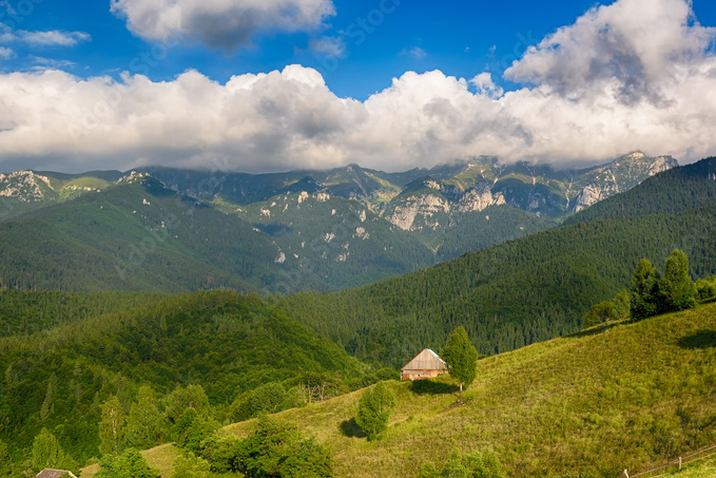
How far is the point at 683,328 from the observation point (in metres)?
63.5

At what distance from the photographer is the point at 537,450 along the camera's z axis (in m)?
43.8

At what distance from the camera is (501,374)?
73803mm

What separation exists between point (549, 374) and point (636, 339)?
13868 mm

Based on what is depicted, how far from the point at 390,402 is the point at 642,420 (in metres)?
32.9

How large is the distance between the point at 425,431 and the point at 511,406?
10866 millimetres

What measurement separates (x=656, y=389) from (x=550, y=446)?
44.4 ft

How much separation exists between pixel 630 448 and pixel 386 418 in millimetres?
32459

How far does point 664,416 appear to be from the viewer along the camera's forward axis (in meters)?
40.9

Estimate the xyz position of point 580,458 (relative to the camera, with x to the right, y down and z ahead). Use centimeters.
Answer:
(1839, 1816, 3892)

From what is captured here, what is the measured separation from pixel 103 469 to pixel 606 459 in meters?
59.6

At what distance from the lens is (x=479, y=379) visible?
76.0 metres

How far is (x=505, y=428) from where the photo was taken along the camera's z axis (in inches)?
2002

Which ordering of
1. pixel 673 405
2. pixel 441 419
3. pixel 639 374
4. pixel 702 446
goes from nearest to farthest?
pixel 702 446, pixel 673 405, pixel 639 374, pixel 441 419

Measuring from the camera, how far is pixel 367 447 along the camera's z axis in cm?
6062

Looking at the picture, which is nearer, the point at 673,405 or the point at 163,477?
the point at 673,405

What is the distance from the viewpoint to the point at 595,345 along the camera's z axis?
69.7m

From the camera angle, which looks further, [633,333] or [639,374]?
[633,333]

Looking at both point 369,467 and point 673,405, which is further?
point 369,467

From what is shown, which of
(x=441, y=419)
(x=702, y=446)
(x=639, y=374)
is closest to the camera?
(x=702, y=446)

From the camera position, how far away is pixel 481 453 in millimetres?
31551

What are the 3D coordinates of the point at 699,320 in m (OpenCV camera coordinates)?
(47.72, 11.46, 65.12)

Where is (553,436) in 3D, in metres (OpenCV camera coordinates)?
(18.64, 18.88, 45.31)
